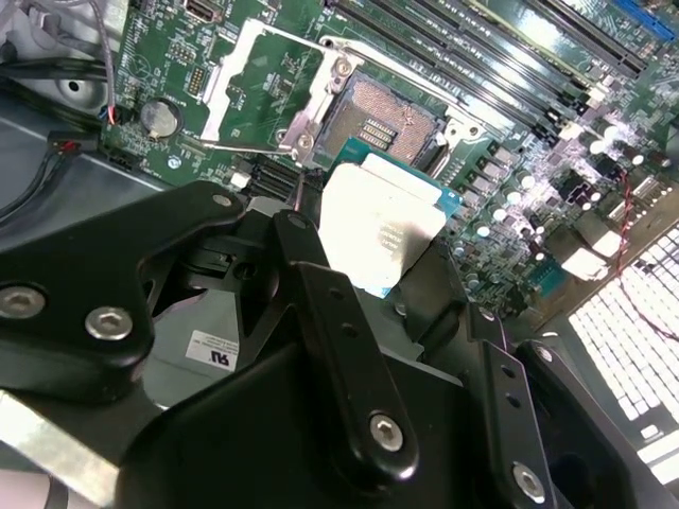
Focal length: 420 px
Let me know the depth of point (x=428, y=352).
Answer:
About 12.6 centimeters.
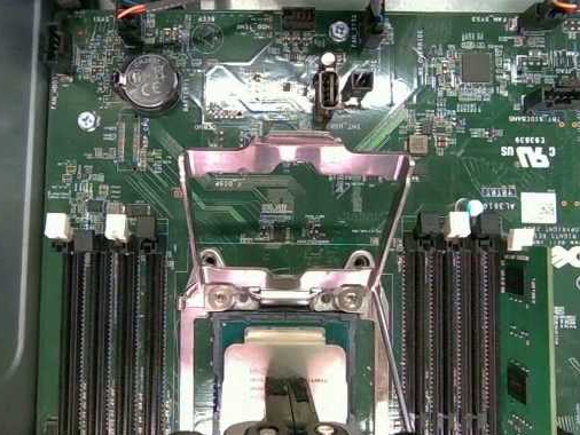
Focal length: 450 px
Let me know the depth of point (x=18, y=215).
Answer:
About 15.3 centimeters.
